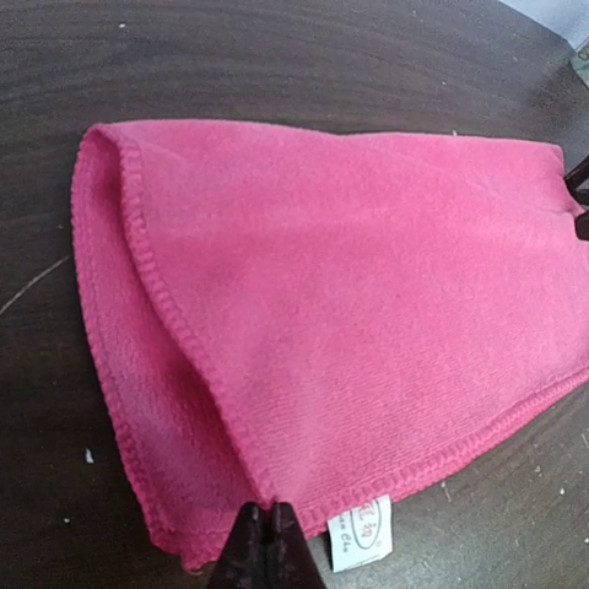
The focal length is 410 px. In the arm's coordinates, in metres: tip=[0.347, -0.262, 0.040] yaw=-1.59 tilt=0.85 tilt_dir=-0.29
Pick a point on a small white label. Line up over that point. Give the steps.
Small white label: at (362, 539)
Spot straight below the gripper: (238, 509)
Offset right in the picture ≈ 0.043 m
Offset up in the picture ≈ -0.013 m
Picture right, in the arm's axes = (cos(yaw), sin(yaw)) = (cos(-1.59), sin(-1.59)) = (-0.019, -1.000)
Picture up, in the arm's axes = (-sin(yaw), cos(yaw)) = (1.000, -0.019)
Move = offset right × picture right + offset up × picture up = 0.043 × (-0.019, -1.000) + (-0.013) × (1.000, -0.019) = (-0.014, -0.043) m
New position = tip + move = (0.347, -0.262) + (-0.014, -0.043) = (0.333, -0.305) m
Distance to move = √((-0.014)² + (-0.043)²) = 0.045 m
Lined up before moving (within 0.02 m)? 0.045 ≥ 0.02, so no
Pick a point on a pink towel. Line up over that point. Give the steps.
Pink towel: at (329, 315)
Spot straight below the gripper: (238, 509)
Offset right in the picture ≈ 0.026 m
Offset up in the picture ≈ 0.063 m
Picture right, in the arm's axes = (cos(yaw), sin(yaw)) = (cos(-1.59), sin(-1.59)) = (-0.019, -1.000)
Picture up, in the arm's axes = (-sin(yaw), cos(yaw)) = (1.000, -0.019)
Move = offset right × picture right + offset up × picture up = 0.026 × (-0.019, -1.000) + 0.063 × (1.000, -0.019) = (0.063, -0.027) m
New position = tip + move = (0.347, -0.262) + (0.063, -0.027) = (0.410, -0.289) m
Distance to move = √(0.063² + (-0.027)²) = 0.069 m
Lined up before moving (within 0.02 m)? 0.069 ≥ 0.02, so no
